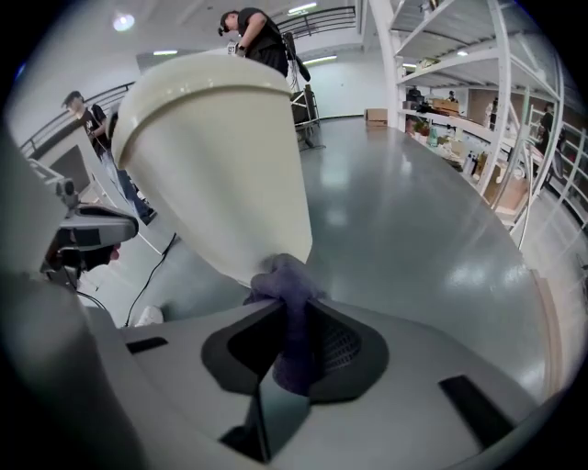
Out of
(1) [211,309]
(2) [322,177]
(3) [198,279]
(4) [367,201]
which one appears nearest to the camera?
(1) [211,309]

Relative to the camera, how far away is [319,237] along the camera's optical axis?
1.453ft

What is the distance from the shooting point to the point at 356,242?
392 mm

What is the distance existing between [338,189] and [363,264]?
402mm

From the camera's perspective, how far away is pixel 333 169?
0.807 metres

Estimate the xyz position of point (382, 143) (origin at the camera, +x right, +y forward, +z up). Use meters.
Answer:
(0.833, 1.065, 0.830)

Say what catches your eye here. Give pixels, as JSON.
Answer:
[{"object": "cloth", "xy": [286, 275]}]

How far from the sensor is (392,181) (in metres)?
0.579

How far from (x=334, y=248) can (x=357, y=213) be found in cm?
17.9

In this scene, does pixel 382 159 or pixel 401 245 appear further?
pixel 382 159

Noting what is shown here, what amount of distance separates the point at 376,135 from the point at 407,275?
1791mm

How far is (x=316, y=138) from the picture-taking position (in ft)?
5.576

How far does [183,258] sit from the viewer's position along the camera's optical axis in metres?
0.509

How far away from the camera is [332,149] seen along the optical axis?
3.784ft

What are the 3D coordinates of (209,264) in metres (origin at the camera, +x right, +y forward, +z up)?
(-0.315, 0.450, -0.126)

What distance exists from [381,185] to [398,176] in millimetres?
153

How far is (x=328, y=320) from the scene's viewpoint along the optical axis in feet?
0.255

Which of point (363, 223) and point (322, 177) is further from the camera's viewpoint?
point (322, 177)
